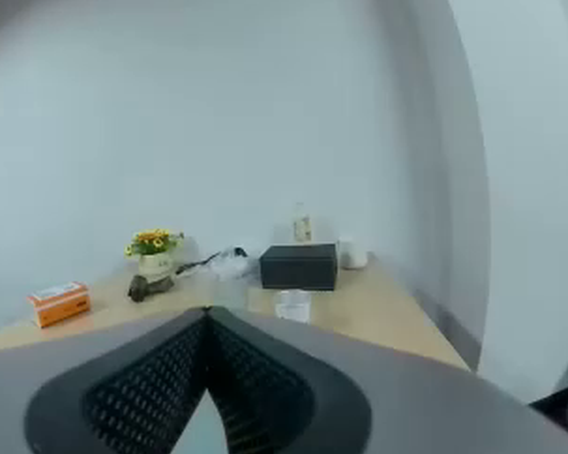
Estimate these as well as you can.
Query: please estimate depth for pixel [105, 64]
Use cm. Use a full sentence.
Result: Pixel [105, 64] is at a depth of 100.1cm.
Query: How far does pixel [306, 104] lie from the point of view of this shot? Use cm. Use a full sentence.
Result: Pixel [306, 104] appears at a camera distance of 103.1cm.
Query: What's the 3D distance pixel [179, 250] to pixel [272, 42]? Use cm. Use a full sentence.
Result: The straight-line distance between pixel [179, 250] and pixel [272, 42] is 95.6cm.
